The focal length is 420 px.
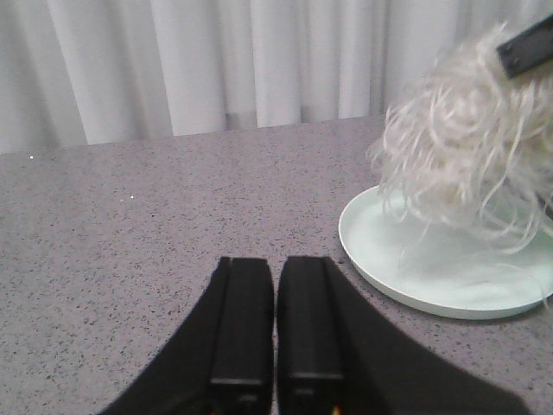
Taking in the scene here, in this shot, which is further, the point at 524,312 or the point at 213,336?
the point at 524,312

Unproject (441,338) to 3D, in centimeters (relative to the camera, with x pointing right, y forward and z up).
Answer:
(11.4, 29.6, -10.4)

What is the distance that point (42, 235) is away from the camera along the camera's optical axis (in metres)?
0.443

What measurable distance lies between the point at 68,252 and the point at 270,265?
0.661 feet

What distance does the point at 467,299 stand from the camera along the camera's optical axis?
322 mm

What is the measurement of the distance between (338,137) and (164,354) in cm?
55.8

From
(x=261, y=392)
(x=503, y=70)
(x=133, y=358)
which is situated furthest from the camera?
(x=133, y=358)

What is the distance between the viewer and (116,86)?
0.636 meters

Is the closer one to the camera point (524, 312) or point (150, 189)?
point (524, 312)

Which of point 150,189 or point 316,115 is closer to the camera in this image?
point 150,189

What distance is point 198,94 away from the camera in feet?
2.099

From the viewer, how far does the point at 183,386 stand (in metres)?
0.066

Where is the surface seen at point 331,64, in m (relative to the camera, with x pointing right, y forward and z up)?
(0.083, 0.654, 0.191)

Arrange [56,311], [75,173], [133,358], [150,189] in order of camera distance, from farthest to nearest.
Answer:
[75,173]
[150,189]
[56,311]
[133,358]

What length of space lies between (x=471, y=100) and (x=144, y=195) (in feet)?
1.198

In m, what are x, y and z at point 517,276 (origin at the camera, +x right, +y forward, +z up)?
(0.190, 0.339, -0.070)

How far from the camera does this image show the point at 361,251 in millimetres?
378

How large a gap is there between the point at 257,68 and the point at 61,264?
1.236ft

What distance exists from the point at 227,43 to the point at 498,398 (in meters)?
0.637

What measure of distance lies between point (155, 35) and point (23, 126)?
0.255m

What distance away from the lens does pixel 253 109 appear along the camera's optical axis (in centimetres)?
69.3

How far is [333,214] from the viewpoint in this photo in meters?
0.438

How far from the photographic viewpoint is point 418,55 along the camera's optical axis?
0.649 metres
